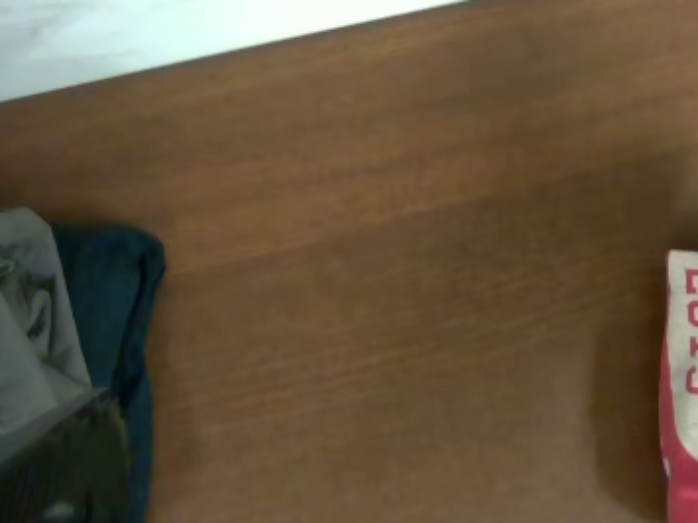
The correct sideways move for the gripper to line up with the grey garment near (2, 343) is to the left.
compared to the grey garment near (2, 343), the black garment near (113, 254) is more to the right in this shot.
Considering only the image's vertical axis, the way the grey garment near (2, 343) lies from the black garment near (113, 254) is down.
